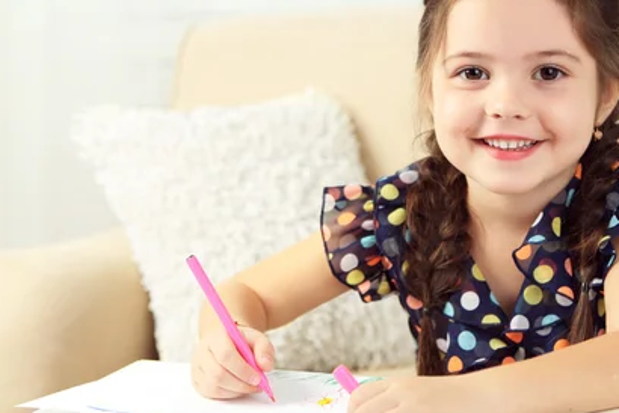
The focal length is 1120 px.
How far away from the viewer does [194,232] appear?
62.3 inches

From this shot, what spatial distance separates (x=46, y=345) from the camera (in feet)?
4.59

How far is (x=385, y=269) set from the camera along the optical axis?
1164 millimetres

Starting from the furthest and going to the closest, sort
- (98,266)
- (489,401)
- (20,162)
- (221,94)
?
(20,162)
(221,94)
(98,266)
(489,401)

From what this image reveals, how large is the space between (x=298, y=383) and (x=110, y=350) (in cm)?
70

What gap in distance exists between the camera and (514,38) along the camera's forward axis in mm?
940

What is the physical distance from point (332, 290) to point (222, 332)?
273 mm

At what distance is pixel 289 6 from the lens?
205cm

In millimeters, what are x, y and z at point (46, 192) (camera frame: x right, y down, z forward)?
(-526, -29, 2233)

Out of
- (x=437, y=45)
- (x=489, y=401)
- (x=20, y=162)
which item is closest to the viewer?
(x=489, y=401)

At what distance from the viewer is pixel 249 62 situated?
185 cm

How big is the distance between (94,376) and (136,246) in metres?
0.22

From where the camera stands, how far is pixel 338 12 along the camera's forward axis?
6.02 feet

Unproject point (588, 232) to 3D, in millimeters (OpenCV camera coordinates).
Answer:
(252, 24, 1014)

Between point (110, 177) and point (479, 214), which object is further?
point (110, 177)

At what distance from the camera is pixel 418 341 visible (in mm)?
1146

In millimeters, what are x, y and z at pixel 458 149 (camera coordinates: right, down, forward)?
(131, -50, 984)

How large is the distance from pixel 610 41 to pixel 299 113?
2.40 feet

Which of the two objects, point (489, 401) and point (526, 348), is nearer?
point (489, 401)

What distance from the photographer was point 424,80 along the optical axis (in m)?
1.09

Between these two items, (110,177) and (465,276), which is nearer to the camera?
(465,276)

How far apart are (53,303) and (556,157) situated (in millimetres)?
732

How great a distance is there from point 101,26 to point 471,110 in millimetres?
1356
